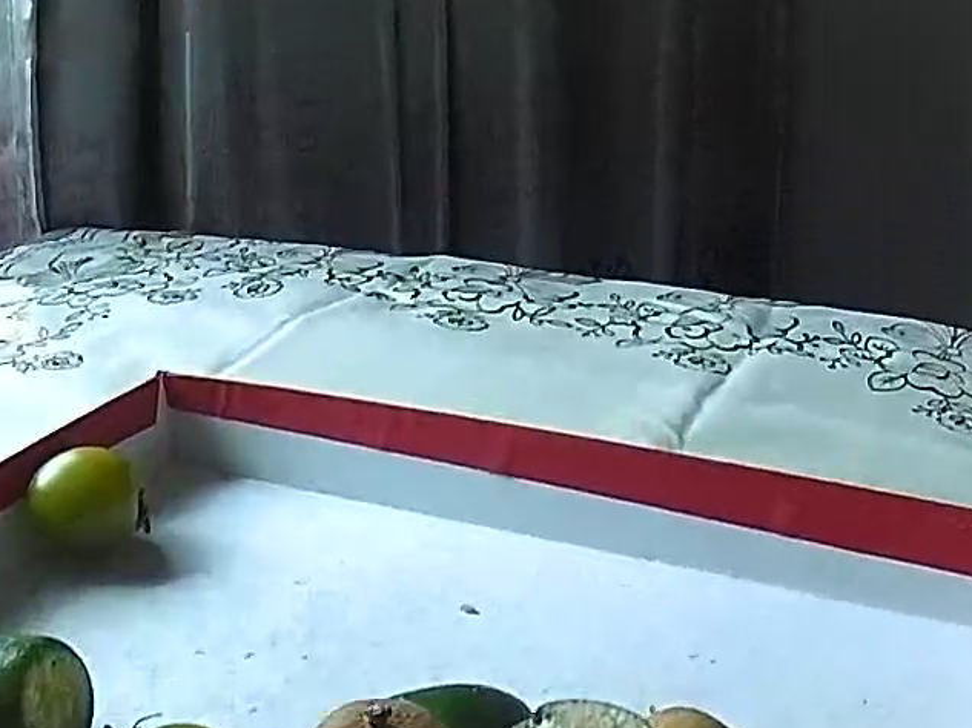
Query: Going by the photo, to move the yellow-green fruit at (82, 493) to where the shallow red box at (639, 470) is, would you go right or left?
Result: right
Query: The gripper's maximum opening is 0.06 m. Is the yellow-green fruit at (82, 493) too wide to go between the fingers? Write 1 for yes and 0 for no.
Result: 0
